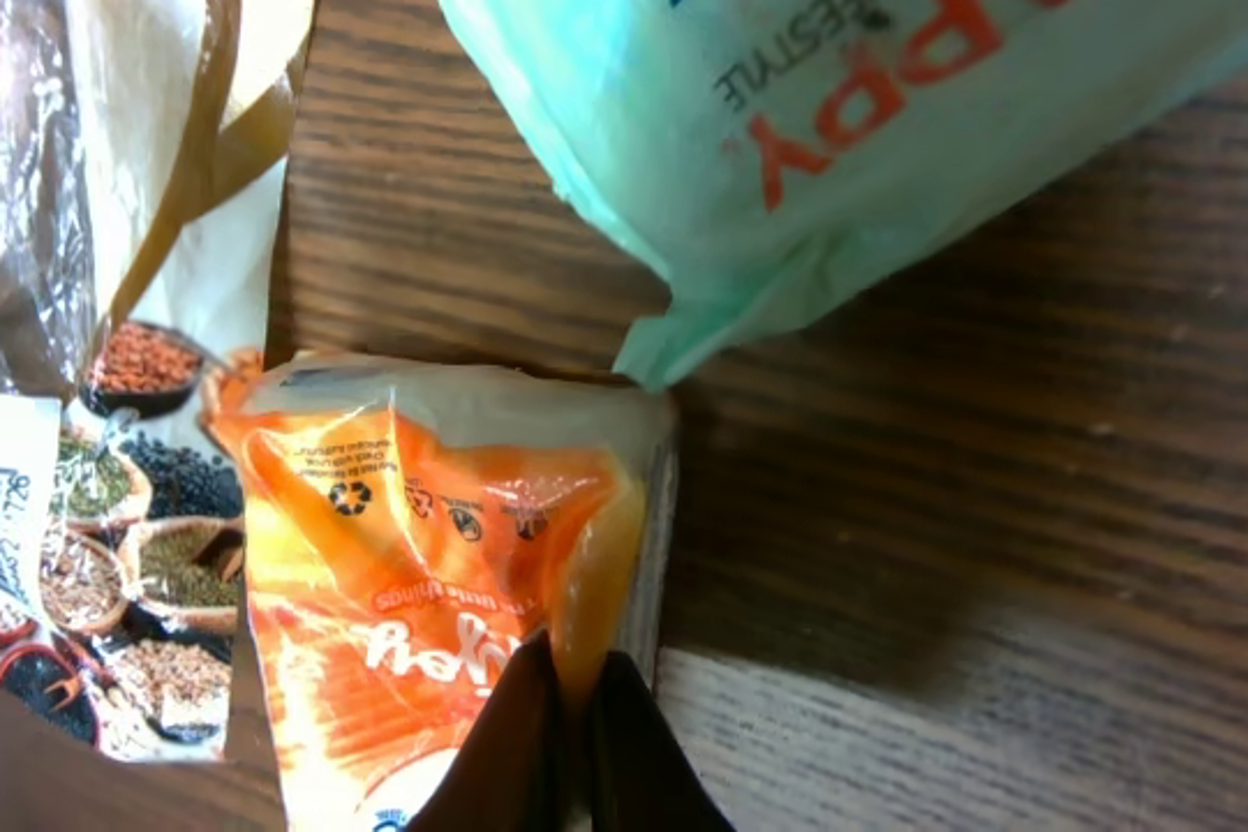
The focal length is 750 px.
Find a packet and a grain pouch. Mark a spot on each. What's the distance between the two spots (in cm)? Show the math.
Packet: pixel (458, 486), depth ≈ 8.0 cm
Grain pouch: pixel (72, 125), depth ≈ 9.1 cm
Difference across the image ≈ 6.6 cm
Depth difference = 9.1 - 8.0 = 1.1 cm
Total distance = sqrt(difference across the image^2 + depth difference^2) = sqrt(6.6^2 + 1.1^2) = 6.7 cm
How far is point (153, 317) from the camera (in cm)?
9.9
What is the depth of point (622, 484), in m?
0.079
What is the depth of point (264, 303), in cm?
10.7
